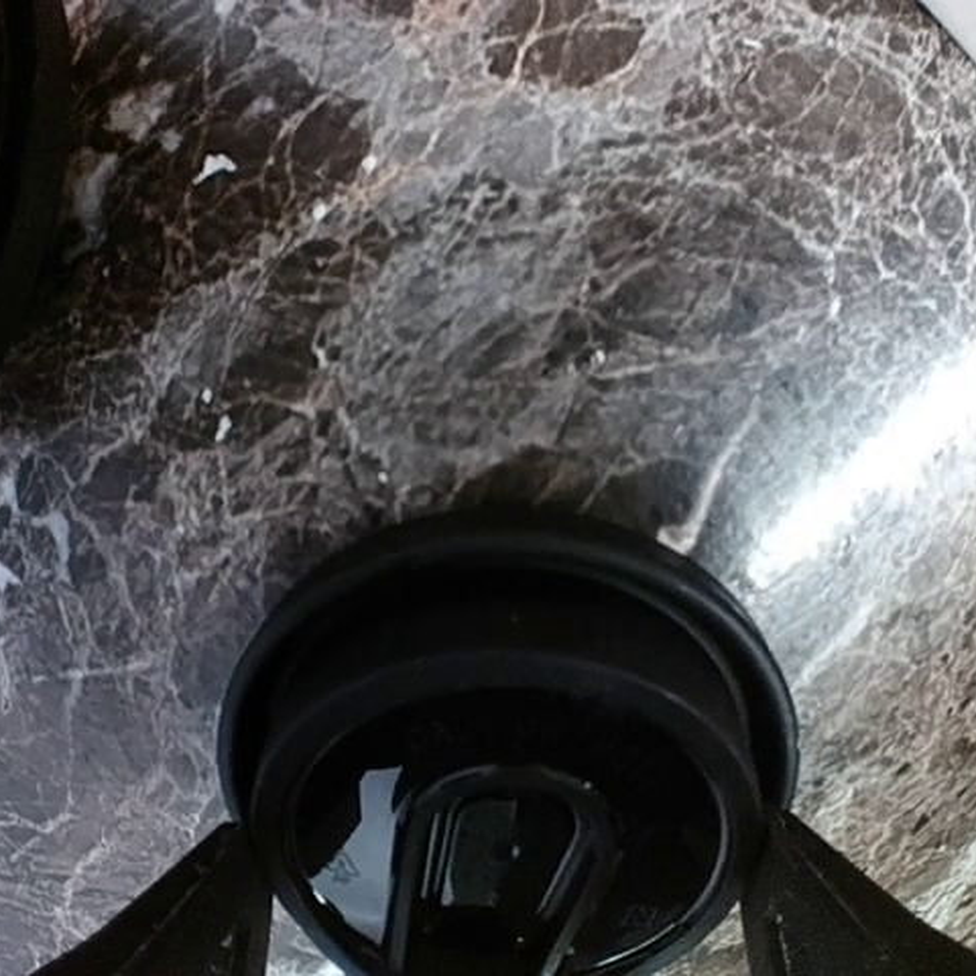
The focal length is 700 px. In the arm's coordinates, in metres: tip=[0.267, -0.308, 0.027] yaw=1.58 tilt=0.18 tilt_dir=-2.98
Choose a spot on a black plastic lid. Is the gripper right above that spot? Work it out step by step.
Black plastic lid: pixel (509, 743)
Where the gripper would land: (507, 860)
Gap right in the picture ~ 0.001 m
Gap up in the picture ~ 0.028 m
Picture right, in the arm's axes = (cos(yaw), sin(yaw)) = (cos(1.58), sin(1.58)) = (-0.009, 1.000)
Picture up, in the arm's axes = (-sin(yaw), cos(yaw)) = (-1.000, -0.009)
Move = gap right * picture right + gap up * picture up = 0.001 * (-0.009, 1.000) + 0.028 * (-1.000, -0.009) = (-0.028, 0.001) m
Goal = tip + move = (0.267, -0.308) + (-0.028, 0.001) = (0.239, -0.307) m
Distance to move = sqrt((-0.028)**2 + 0.001**2) = 0.028 m
Lined up (within 0.02 m)? 0.028 >= 0.02, so no
